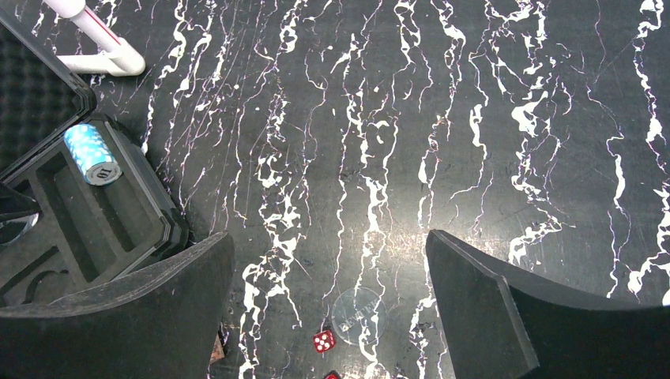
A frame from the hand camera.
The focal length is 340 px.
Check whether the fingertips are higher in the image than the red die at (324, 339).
Yes.
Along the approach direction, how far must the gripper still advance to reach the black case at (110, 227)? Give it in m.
0.137m.
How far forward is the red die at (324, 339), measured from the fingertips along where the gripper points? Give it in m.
0.026m.
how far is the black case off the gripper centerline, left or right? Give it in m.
0.248m to the left.
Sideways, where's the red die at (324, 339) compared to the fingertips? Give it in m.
0.009m to the left.
